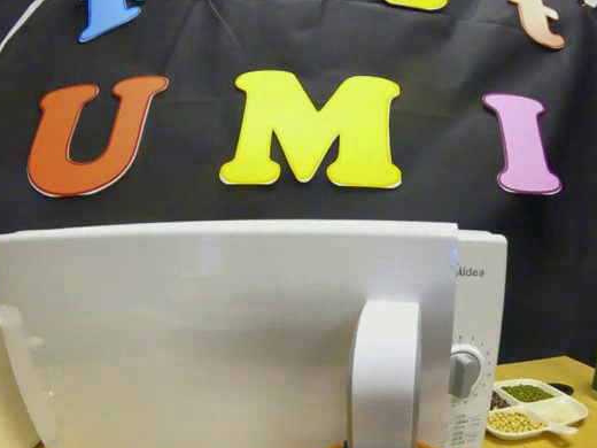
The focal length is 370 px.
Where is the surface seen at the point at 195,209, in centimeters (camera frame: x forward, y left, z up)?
(68.3, 19.7, 3.6)

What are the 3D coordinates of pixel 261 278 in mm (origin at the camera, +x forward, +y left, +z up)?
(134, 14, -22)

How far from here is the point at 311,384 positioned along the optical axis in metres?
0.129

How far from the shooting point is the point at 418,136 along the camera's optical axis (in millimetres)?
730

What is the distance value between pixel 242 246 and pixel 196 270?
22 mm

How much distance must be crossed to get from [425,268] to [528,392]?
449 mm

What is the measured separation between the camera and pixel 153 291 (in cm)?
14.4

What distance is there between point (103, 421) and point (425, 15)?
1050mm

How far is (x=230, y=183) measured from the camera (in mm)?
697

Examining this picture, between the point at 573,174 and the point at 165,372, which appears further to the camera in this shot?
the point at 573,174

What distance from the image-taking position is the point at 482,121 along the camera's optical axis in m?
0.734

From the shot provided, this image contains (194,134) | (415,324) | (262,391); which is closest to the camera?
(415,324)

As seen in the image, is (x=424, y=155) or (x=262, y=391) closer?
(x=262, y=391)

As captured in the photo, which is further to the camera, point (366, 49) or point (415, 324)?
point (366, 49)

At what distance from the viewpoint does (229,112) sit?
715 mm

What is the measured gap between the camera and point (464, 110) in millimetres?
740

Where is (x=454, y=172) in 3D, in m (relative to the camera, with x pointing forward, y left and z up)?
(0.713, -0.315, 0.131)

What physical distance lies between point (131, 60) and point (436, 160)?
0.738m

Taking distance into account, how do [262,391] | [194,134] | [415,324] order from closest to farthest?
[415,324] → [262,391] → [194,134]

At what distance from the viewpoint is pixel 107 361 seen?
0.505ft

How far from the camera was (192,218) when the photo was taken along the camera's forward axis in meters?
0.680

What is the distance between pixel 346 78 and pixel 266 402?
0.763m

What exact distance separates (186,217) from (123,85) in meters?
0.386
